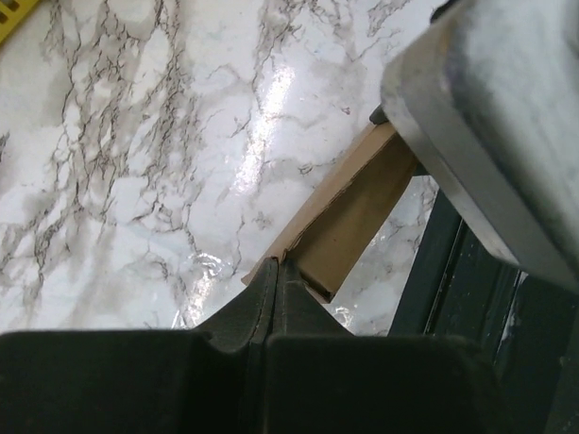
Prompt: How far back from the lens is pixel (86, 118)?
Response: 0.330 meters.

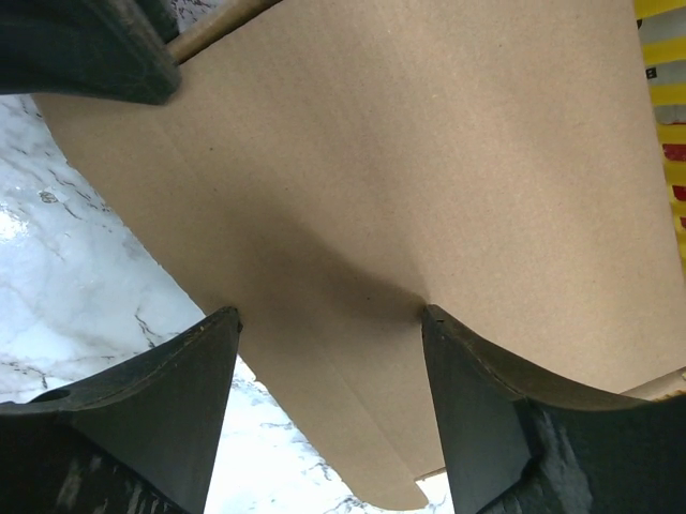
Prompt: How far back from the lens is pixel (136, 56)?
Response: 0.089 meters.

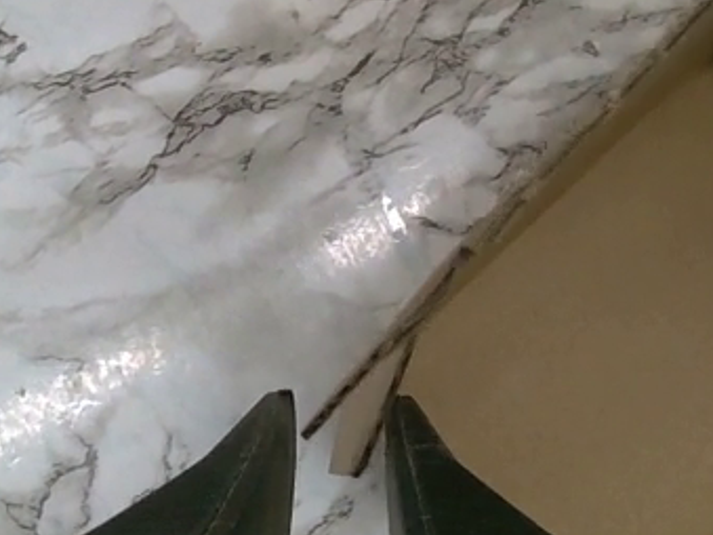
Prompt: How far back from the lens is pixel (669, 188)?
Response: 0.297 meters.

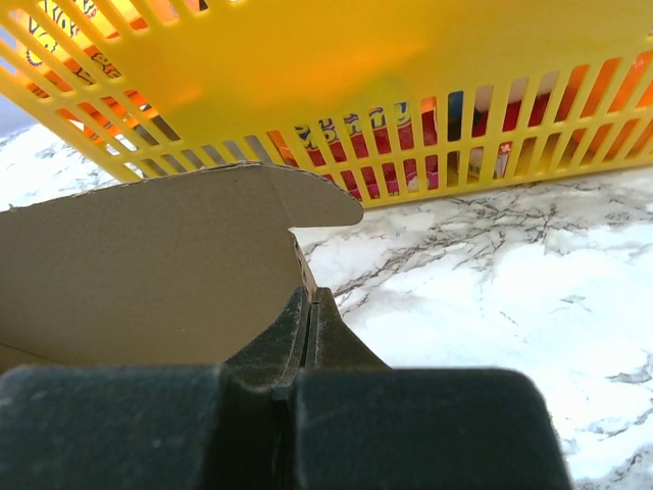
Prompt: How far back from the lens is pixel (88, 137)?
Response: 0.248 meters.

